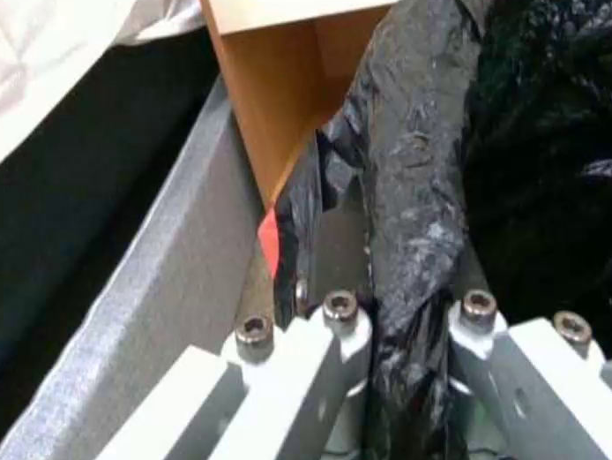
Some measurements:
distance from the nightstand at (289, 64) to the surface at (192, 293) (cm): 34
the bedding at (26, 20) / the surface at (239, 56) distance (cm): 27
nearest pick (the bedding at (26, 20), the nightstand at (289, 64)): bedding
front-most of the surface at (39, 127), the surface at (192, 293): surface at (39, 127)
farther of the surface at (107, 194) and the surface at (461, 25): surface at (107, 194)
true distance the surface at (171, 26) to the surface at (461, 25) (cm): 49
